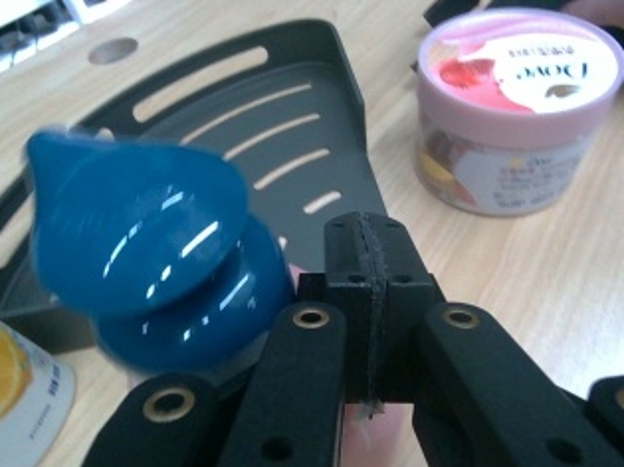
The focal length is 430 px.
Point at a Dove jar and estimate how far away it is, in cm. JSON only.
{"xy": [523, 68], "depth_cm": 20.6}
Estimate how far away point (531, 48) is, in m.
0.213
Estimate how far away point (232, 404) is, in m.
0.064
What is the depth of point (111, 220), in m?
0.090
